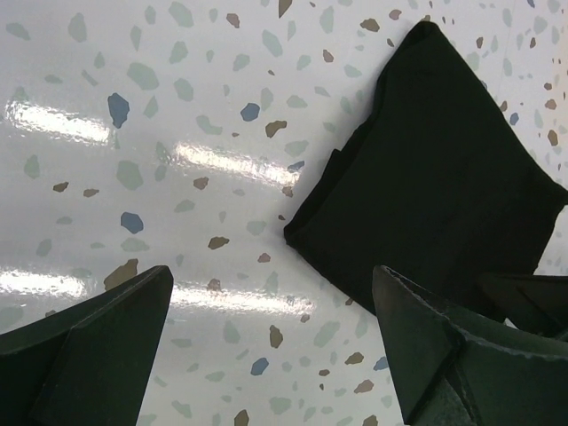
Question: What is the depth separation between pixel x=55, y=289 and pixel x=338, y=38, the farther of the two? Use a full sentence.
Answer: Taking pixel x=55, y=289 as the reference, pixel x=338, y=38 is farther away by 6.5cm.

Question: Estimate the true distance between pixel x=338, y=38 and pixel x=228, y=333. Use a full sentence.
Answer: The actual distance between pixel x=338, y=38 and pixel x=228, y=333 is close to 24.9cm.

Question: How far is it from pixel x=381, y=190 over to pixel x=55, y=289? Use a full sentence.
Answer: The segment joining pixel x=381, y=190 and pixel x=55, y=289 has a length of 25.1cm.

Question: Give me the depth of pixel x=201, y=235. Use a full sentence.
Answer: Along the camera's viewing axis, pixel x=201, y=235 is 24.8cm out.

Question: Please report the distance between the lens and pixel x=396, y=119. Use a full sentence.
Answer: From where the picture was taken, pixel x=396, y=119 is about 29.9cm away.

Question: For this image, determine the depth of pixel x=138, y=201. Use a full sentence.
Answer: Pixel x=138, y=201 lies at roughly 23.0cm from the camera.

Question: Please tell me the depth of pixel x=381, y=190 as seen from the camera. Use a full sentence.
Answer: Pixel x=381, y=190 appears at a camera distance of 29.9cm.

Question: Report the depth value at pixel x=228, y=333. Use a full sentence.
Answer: Pixel x=228, y=333 has a depth from the camera of 26.0cm.

